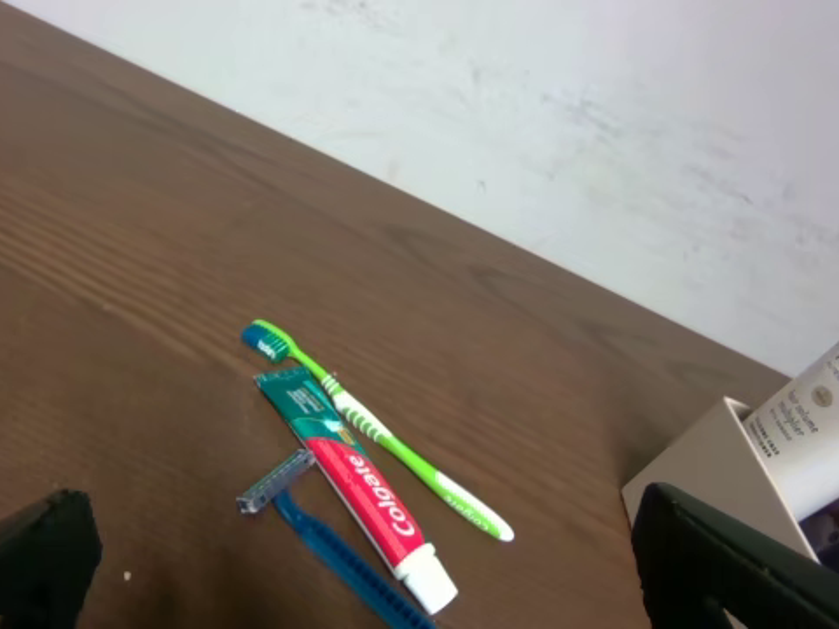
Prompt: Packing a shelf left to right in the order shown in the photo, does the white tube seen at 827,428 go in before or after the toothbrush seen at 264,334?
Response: after

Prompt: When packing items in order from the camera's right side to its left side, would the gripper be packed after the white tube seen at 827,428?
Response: yes

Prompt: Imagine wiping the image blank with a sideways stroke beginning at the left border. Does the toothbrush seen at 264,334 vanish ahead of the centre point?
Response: yes

